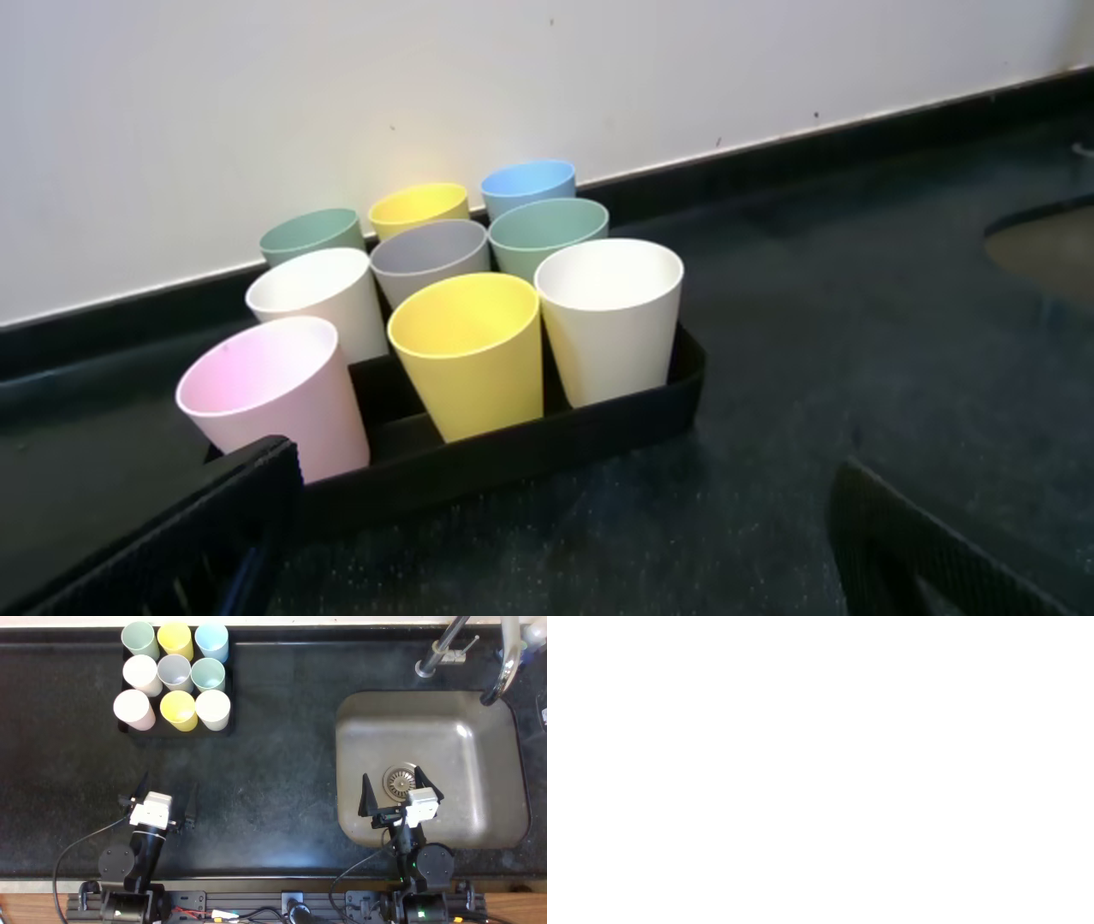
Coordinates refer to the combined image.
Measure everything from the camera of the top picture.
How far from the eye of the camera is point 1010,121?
563 mm

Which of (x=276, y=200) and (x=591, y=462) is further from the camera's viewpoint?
(x=276, y=200)

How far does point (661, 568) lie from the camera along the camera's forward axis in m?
0.239

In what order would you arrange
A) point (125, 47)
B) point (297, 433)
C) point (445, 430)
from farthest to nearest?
point (125, 47) → point (445, 430) → point (297, 433)

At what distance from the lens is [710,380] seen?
1.102ft

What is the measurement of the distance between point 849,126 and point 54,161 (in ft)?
2.247

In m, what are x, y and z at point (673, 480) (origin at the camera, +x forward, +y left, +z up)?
(0.278, -0.070, -0.086)

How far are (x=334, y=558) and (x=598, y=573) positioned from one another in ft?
0.429

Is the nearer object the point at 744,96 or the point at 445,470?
the point at 445,470

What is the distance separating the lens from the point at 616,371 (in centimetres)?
27.8

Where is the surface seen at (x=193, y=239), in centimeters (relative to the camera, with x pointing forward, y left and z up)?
(46.8, 29.0, 6.0)

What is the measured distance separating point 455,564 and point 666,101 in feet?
1.333

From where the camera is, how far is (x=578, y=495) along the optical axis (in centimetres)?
28.1

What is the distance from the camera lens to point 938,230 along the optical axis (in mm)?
437

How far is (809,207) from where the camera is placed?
0.510 m

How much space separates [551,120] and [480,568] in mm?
356

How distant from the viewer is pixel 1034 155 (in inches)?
20.84
